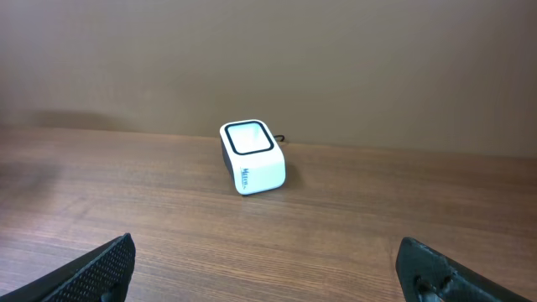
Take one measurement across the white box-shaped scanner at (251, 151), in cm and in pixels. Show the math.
Actual size ≈ 13.5 cm
Endpoints: (244, 120), (261, 191)
Size in the image = sqrt((261 - 244)^2 + (191 - 120)^2) = 73 px
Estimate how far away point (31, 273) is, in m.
0.315
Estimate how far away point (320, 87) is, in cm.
56.7
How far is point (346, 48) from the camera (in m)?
0.523
